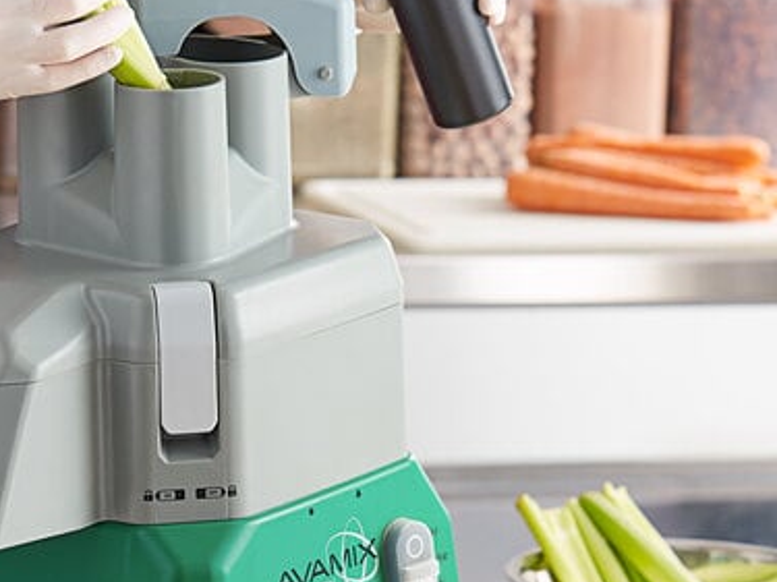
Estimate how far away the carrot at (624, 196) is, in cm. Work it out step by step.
Edges: (505, 187), (776, 211)
Physical size: about 23.8 cm
Apparent size = sqrt((776 - 505)^2 + (211 - 187)^2) = 272 px
Focal length: about 5100 px
Depth = focal length * physical size / apparent size = 5100 * 23.8 / 272 = 446.2 cm
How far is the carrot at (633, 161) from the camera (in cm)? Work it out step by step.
Edges: (527, 156), (767, 167)
Physical size: about 21.0 cm
Apparent size = sqrt((767 - 527)^2 + (167 - 156)^2) = 240 px
Depth = focal length * physical size / apparent size = 5100 * 21.0 / 240 = 446.2 cm
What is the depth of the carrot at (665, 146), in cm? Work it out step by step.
Edges: (565, 139), (770, 153)
Physical size: about 18.1 cm
Apparent size = sqrt((770 - 565)^2 + (153 - 139)^2) = 205 px
Depth = focal length * physical size / apparent size = 5100 * 18.1 / 205 = 450.3 cm
